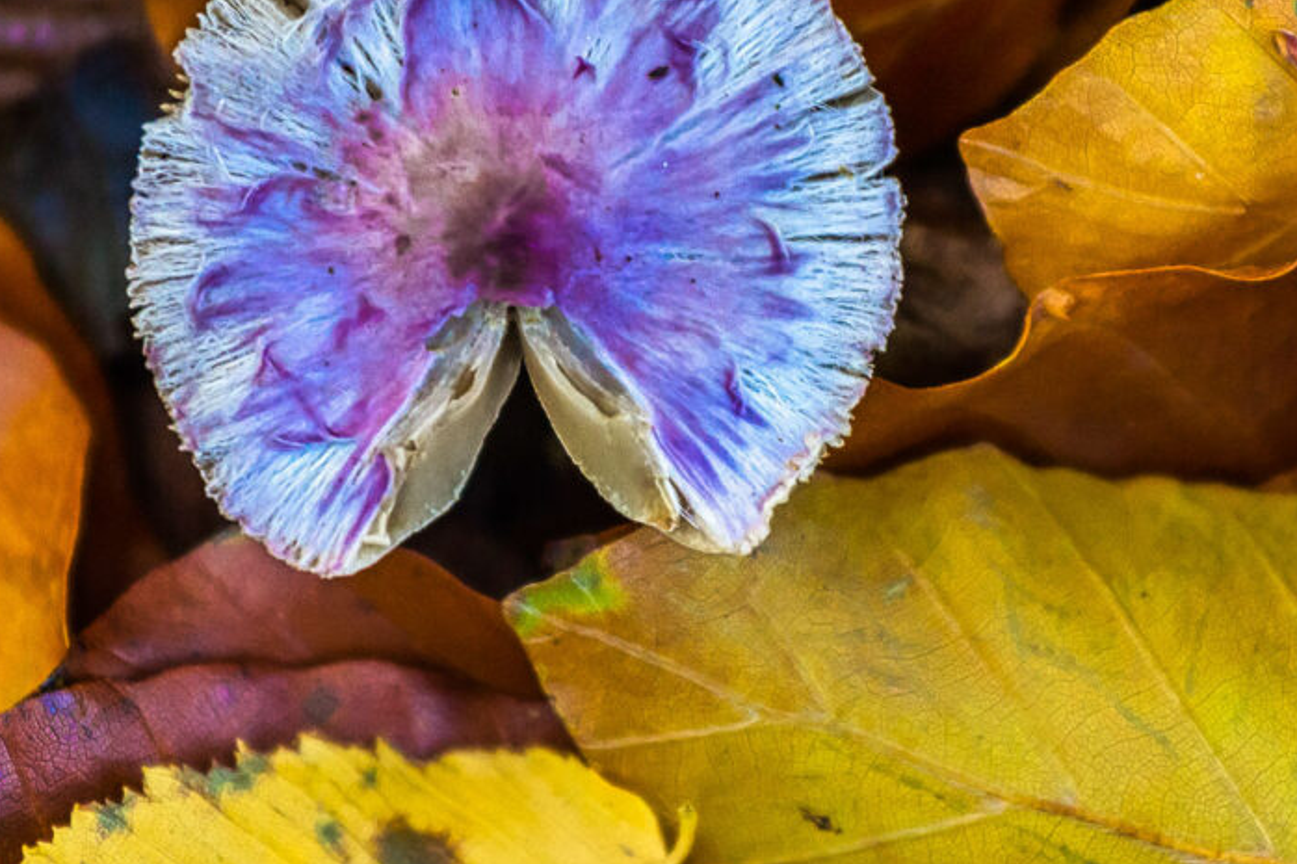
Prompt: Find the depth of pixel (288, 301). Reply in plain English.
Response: Around 131 millimeters.

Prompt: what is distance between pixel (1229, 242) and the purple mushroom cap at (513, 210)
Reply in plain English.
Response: About 34 millimeters, straight-line.

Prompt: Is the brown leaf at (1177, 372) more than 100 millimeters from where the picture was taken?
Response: yes

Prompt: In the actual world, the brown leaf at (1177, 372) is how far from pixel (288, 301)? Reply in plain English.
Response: Around 42 millimeters.

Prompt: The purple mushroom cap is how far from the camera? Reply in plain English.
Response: About 130 millimeters.

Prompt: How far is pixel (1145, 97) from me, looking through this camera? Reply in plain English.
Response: Approximately 133 millimeters.

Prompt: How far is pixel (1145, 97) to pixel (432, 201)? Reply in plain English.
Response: Roughly 33 millimeters in a straight line.

